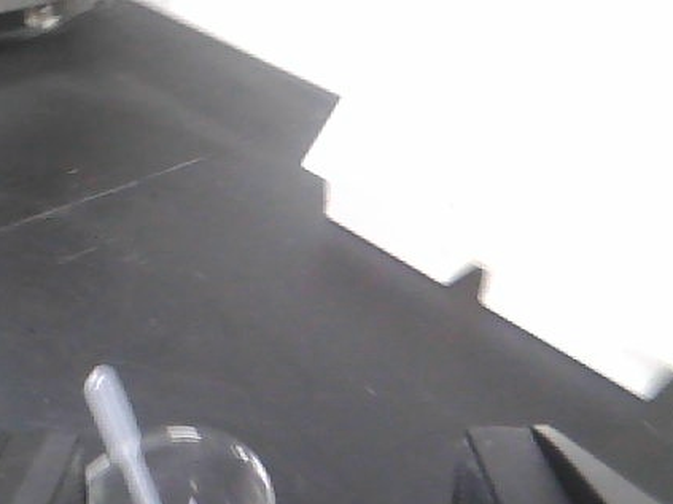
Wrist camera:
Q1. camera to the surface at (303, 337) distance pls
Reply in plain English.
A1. The surface at (303, 337) has a depth from the camera of 54 cm.

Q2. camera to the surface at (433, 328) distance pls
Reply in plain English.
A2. The surface at (433, 328) has a depth from the camera of 56 cm.

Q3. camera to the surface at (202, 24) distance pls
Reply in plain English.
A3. The surface at (202, 24) has a depth from the camera of 104 cm.

